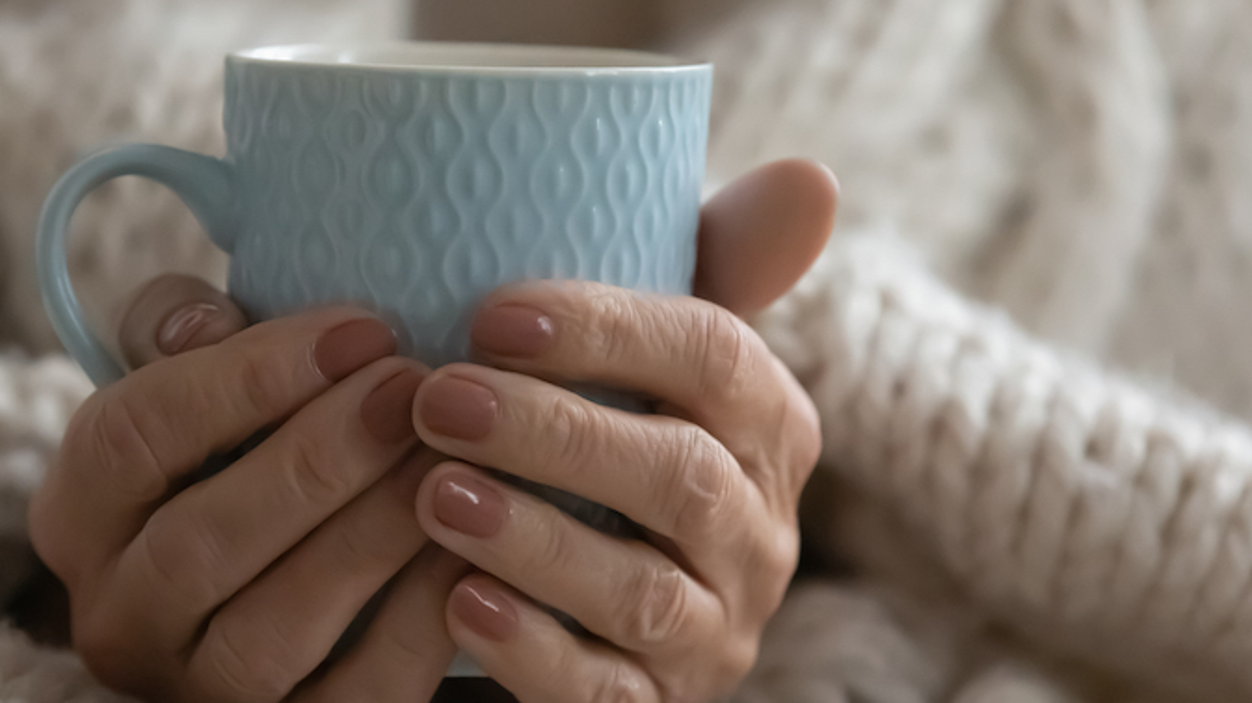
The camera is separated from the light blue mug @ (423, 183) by 288 mm.
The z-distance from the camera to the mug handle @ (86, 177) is 316 mm.
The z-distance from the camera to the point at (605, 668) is 316 mm.
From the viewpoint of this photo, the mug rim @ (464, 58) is 353 mm away.
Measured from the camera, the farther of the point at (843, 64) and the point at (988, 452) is the point at (843, 64).
